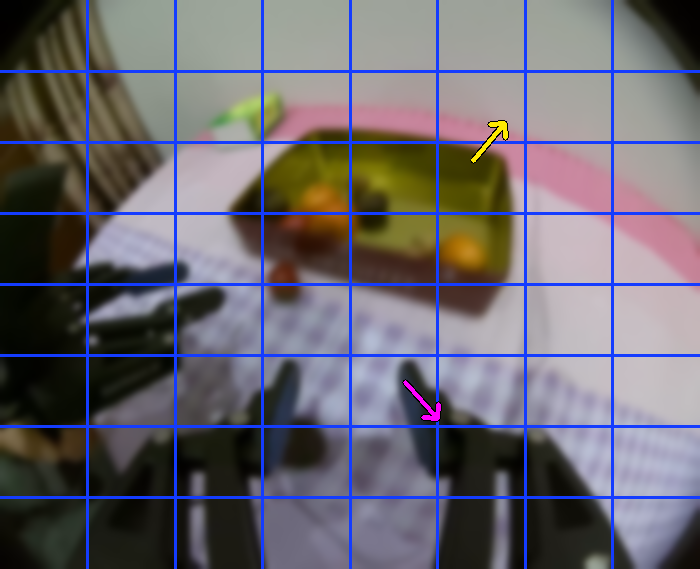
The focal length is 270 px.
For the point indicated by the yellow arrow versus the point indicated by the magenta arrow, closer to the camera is the point indicated by the magenta arrow.
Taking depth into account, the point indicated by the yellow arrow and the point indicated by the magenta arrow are 0.482 m apart.
